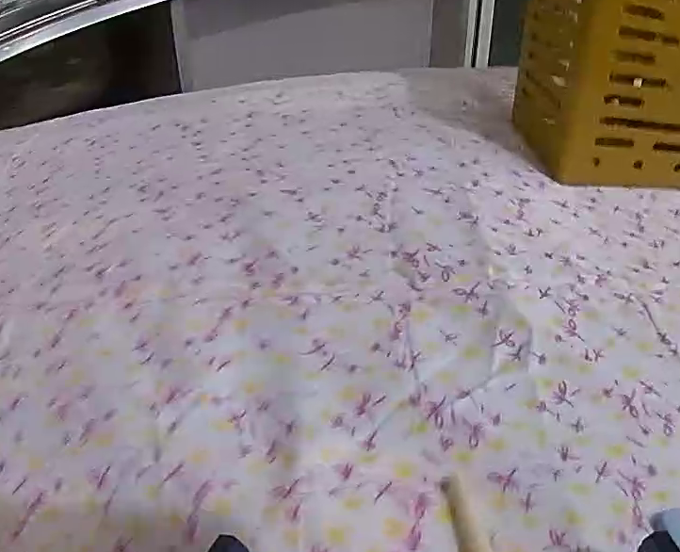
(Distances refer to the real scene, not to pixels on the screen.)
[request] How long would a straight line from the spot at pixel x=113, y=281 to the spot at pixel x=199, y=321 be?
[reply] 1.7 inches.
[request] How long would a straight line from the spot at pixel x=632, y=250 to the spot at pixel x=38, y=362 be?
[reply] 8.5 inches.
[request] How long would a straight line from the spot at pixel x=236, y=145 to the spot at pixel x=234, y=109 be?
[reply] 1.9 inches.
